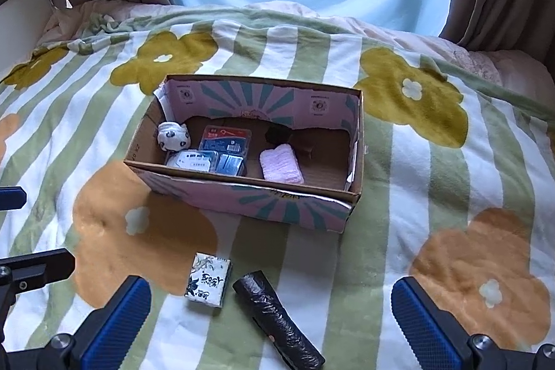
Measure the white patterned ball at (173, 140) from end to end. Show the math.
True span ≈ 4.9 cm
Endpoints: (168, 121), (177, 152)
Span in pixels = √((177 - 168)² + (152 - 121)²) = 32 px
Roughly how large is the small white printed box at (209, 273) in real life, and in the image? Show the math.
True span ≈ 6.3 cm
Endpoints: (202, 304), (214, 255)
Span in pixels = √((214 - 202)² + (304 - 255)²) = 50 px
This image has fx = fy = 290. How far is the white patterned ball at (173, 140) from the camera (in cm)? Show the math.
Depth = focal length · true span / span in pixels = 290 · 4.9 / 32 = 44.4 cm
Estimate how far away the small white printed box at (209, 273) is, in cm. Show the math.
Depth = focal length · true span / span in pixels = 290 · 6.3 / 50 = 36.5 cm
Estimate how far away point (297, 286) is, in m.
0.36
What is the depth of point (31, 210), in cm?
41.1
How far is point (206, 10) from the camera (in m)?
0.68
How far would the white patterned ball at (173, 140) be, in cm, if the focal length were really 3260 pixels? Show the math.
Depth = focal length · true span / span in pixels = 3260 · 4.9 / 32 = 499.2 cm
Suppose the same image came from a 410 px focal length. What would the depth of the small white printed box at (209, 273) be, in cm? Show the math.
Depth = focal length · true span / span in pixels = 410 · 6.3 / 50 = 51.7 cm
